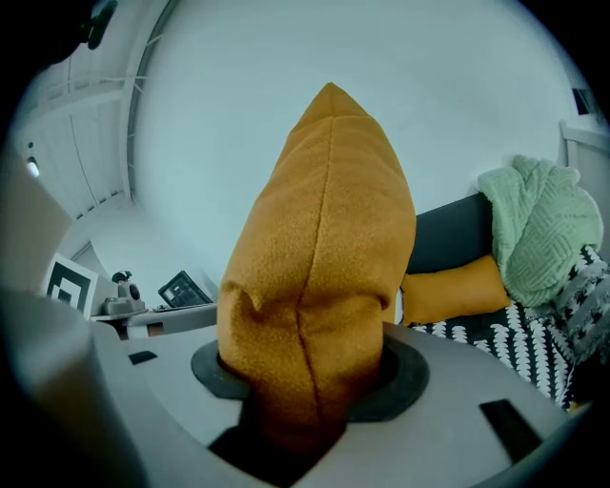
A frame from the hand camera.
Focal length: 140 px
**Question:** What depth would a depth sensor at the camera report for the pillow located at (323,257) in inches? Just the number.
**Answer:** 2.3

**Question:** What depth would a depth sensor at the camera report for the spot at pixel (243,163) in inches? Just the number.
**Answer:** 22.7

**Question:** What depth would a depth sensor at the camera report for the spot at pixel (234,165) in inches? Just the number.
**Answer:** 23.4

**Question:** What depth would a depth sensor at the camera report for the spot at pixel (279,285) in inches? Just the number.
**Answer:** 2.2

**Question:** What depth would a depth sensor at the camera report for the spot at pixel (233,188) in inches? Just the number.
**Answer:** 26.4

